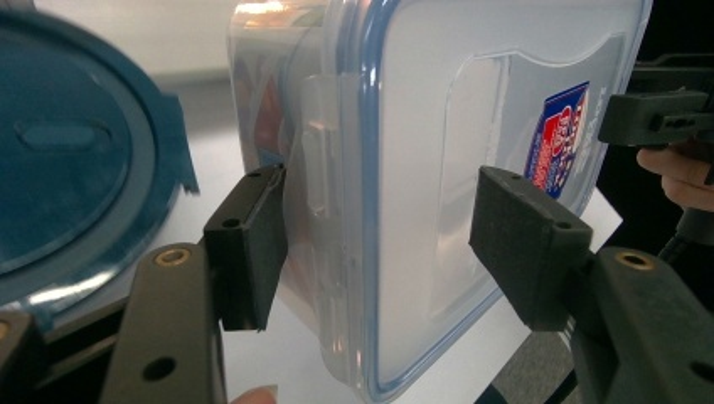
range to point (640, 356): 5.1 cm
point (218, 135) camera depth: 25.4 cm
point (58, 224) depth estimate: 13.0 cm
camera range to point (470, 157): 13.0 cm
Distance (point (681, 155), point (224, 260)): 28.6 cm
camera-to-point (462, 138) distance: 12.2 cm
camera-to-point (681, 155) distance: 23.3 cm
distance from camera to point (224, 260): 7.7 cm
